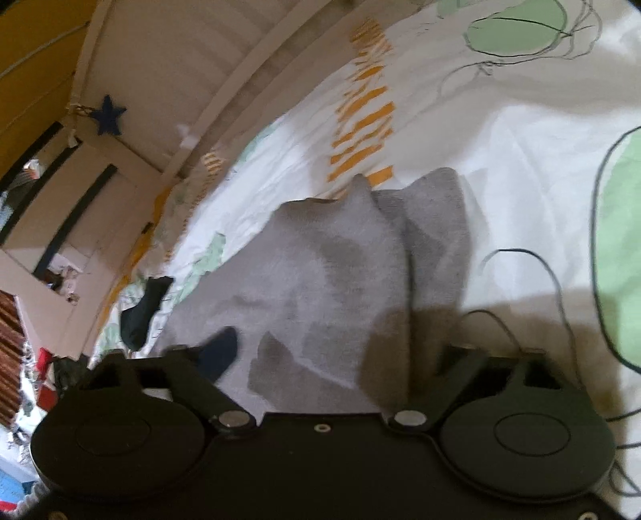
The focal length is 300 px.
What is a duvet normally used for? It is used to keep a person warm in bed.
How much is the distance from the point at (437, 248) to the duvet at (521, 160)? ~6.6 centimetres.
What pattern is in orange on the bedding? Orange stripes
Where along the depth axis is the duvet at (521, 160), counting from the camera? ~11.9 centimetres.
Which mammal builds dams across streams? The beaver
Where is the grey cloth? The grey cloth is lying on the white patterned bedding.
